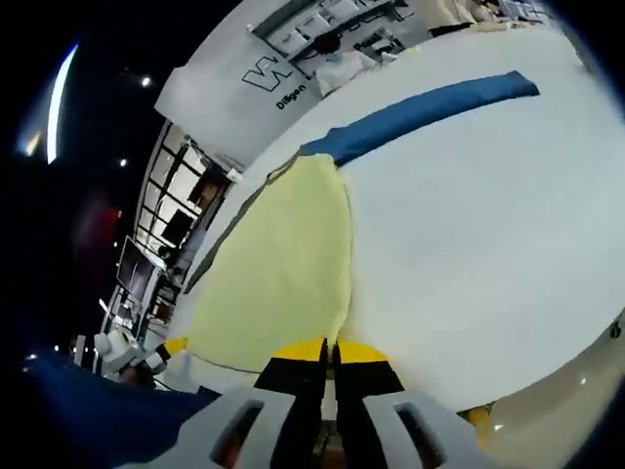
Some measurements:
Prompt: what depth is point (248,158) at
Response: Depth: 2655 millimeters.

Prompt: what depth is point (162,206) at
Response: Depth: 3769 millimeters.

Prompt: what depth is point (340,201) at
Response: Depth: 209 millimeters.

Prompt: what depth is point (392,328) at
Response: Depth: 105 millimeters.

